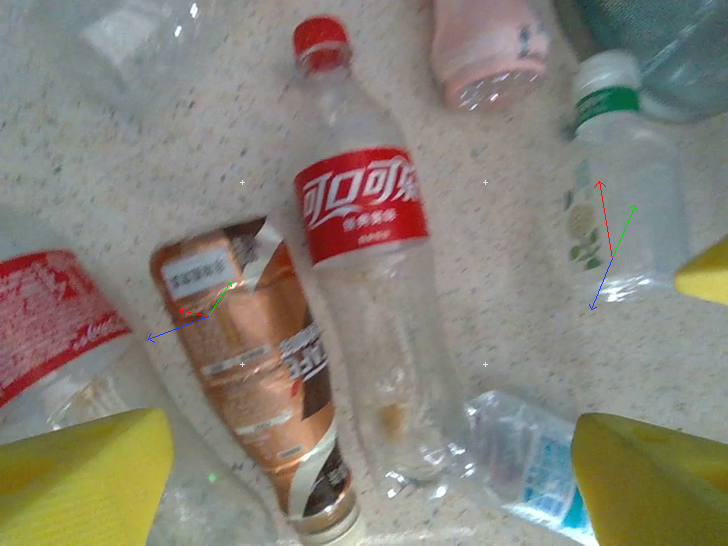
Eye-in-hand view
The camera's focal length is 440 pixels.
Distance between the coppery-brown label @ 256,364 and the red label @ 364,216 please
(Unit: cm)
7.9 cm

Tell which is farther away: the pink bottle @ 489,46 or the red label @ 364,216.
the pink bottle

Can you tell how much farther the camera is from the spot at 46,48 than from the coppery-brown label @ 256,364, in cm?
4.6 cm

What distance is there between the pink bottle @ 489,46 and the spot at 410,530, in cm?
27.5 cm

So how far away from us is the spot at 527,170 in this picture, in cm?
30.6 cm

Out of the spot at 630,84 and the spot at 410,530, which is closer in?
the spot at 410,530

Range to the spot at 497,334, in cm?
28.1 cm

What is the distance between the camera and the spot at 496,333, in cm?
28.1 cm

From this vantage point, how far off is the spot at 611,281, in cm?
25.8 cm

